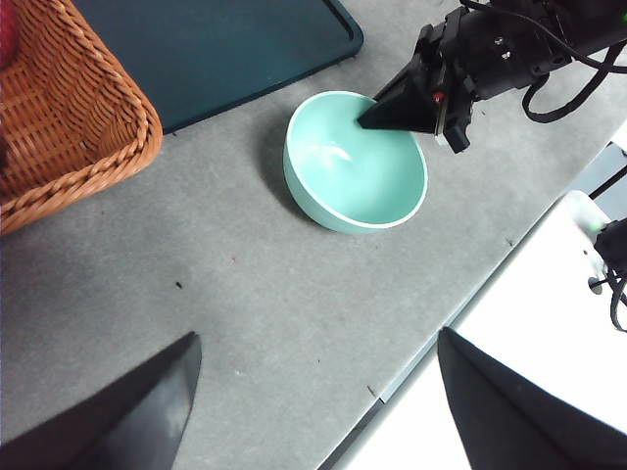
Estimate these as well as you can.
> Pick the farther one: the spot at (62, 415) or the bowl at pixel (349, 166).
the bowl at pixel (349, 166)
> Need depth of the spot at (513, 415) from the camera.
8.1 cm
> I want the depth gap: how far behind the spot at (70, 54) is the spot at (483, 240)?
14.8 cm
